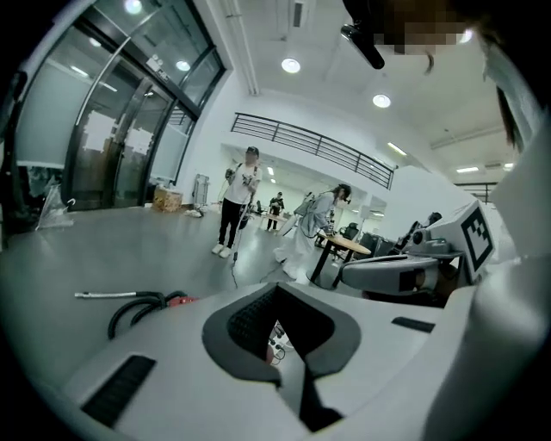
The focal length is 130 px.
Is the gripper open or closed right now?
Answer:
It's hard to be sure, but there is a visible gap between the dark-lined jaws.
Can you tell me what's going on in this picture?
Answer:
A wide-angle view from a gripper shows a bright indoor hall with a grey floor, glass doors, a railing above, and several people standing around, one holding a long pole.
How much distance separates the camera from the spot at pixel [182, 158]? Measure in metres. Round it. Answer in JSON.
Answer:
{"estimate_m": 2.8}
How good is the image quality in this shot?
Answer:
The room is brightly lit, but the view has strong fisheye distortion, dark corners and soft detail in the background.
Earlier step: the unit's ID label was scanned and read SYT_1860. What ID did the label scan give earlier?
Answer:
SYT_1860
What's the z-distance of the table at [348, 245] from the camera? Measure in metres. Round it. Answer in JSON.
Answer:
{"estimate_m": 1.5}
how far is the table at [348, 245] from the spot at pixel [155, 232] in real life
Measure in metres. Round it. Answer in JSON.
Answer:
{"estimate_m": 2.7}
